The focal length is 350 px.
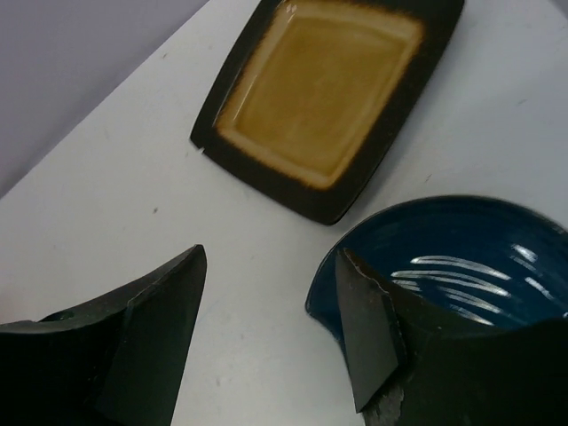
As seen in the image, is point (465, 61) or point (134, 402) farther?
point (465, 61)

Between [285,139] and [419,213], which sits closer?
[419,213]

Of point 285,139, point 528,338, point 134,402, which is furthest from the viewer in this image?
point 285,139

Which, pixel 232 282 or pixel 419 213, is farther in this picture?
pixel 232 282

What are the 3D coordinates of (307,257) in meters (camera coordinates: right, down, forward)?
(0.019, 0.032, 0.285)

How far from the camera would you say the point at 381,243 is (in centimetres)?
23.0

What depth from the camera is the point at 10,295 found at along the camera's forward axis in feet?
1.70

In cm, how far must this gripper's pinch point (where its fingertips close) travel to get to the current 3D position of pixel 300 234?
14.5

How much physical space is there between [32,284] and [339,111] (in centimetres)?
49.2

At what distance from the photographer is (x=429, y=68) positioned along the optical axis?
0.24m

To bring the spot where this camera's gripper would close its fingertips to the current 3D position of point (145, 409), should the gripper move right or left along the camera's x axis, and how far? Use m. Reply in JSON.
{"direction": "left", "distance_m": 0.029}

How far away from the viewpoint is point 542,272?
182mm

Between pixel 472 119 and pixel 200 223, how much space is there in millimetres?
256

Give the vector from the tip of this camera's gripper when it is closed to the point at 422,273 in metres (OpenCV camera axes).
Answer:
(0.093, 0.018, 0.068)

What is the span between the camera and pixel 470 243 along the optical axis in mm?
203

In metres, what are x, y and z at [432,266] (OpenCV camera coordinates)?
(0.092, 0.030, 0.215)

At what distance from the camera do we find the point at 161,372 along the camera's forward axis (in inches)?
3.80

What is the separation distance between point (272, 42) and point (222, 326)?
0.901 ft

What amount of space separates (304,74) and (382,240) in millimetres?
175

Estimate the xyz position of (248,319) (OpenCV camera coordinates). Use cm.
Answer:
(-3.1, 8.7, 30.2)

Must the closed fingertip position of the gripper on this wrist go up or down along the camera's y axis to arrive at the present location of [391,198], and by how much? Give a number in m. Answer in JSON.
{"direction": "up", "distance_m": 0.032}

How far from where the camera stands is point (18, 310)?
19.63 inches

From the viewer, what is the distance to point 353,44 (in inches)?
11.60

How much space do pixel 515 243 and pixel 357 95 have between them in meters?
0.16

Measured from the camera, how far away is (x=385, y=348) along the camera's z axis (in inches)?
3.02

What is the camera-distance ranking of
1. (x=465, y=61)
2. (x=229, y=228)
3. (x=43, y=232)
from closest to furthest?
(x=465, y=61) < (x=229, y=228) < (x=43, y=232)

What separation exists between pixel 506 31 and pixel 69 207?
532 mm
